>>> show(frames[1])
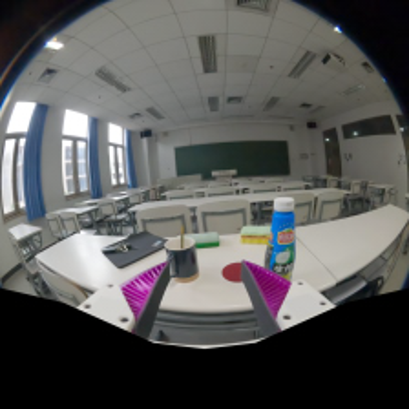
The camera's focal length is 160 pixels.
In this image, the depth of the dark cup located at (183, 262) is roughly 1.2 feet.
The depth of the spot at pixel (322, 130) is 14.6 feet.
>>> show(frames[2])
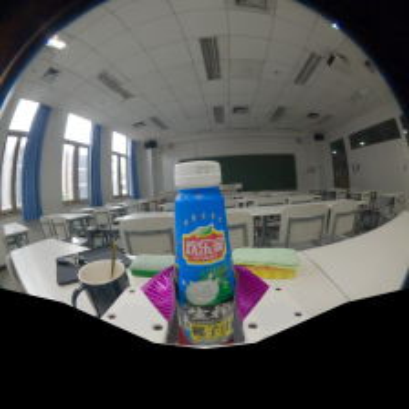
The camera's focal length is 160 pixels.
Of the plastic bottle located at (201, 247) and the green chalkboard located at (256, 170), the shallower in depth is the plastic bottle.
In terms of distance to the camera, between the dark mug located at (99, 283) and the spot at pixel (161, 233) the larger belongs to the spot at pixel (161, 233).
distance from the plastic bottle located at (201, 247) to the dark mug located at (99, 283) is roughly 0.5 feet
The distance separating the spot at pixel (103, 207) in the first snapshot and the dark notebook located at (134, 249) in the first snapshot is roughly 7.7 feet.
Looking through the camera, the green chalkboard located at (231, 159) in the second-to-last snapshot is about 18.4 feet away.
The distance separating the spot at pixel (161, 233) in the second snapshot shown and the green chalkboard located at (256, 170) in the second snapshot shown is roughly 16.6 feet.
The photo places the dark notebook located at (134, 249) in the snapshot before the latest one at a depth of 1.8 feet.
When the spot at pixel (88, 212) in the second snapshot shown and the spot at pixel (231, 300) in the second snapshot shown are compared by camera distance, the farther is the spot at pixel (88, 212) in the second snapshot shown.
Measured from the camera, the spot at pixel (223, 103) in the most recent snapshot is 10.4 feet away.
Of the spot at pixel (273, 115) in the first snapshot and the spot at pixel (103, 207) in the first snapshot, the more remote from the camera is the spot at pixel (273, 115) in the first snapshot.
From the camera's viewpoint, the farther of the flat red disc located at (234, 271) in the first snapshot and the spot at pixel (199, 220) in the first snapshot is the spot at pixel (199, 220) in the first snapshot.
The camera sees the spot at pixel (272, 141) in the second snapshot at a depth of 17.5 feet.
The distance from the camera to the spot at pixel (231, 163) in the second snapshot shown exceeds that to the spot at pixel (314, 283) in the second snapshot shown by 17.3 feet.
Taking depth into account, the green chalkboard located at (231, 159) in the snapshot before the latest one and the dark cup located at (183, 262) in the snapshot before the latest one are 18.5 feet apart.
